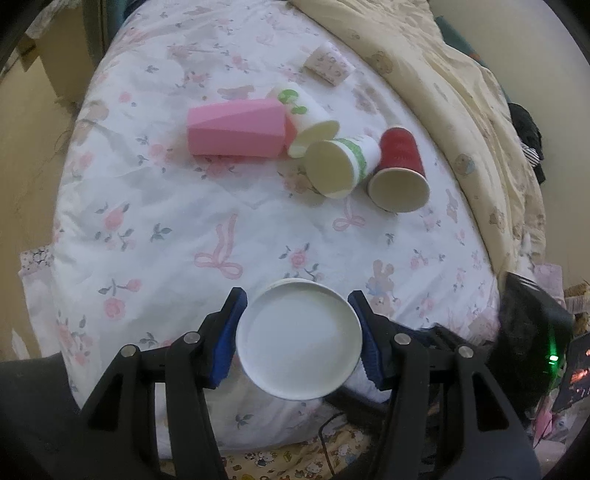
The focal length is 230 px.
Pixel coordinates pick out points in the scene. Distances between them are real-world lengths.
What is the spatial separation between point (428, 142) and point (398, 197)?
22.5 centimetres

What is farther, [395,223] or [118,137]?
[395,223]

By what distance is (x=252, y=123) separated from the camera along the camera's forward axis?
0.642 feet

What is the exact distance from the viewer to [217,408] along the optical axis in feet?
0.540

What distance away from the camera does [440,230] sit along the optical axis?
0.356 meters

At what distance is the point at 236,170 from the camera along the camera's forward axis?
23.7cm

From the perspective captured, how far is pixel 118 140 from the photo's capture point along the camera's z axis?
6.86 inches

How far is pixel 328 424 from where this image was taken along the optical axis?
0.661 feet

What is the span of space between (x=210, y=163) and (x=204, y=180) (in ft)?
0.071

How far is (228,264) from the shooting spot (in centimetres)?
21.3

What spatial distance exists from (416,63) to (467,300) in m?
0.531

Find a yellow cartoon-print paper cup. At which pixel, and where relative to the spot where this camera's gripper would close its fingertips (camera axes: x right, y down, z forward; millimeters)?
(299,341), offset (1, 9, -42)

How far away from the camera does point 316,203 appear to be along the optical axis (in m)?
0.272

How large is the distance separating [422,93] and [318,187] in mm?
353

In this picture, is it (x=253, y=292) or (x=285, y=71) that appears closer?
(x=253, y=292)

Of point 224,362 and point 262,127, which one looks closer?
point 224,362

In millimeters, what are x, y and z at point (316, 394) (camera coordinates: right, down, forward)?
(9, 66, 79)

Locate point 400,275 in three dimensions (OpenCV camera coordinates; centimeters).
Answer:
(15.1, 5.5, 30.1)

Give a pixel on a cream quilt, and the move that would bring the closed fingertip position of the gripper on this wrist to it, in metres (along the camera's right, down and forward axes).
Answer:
(461, 92), offset (0.511, -0.481, 0.324)
